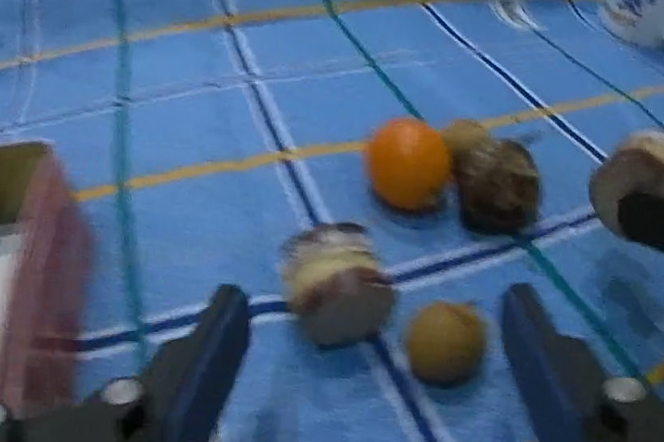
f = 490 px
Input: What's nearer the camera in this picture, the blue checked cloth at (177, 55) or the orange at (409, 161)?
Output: the orange
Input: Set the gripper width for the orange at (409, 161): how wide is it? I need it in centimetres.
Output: about 4 centimetres
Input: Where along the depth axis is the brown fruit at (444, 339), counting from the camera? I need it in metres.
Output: about 0.14 metres
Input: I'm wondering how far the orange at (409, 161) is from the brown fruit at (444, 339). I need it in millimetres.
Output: about 80 millimetres
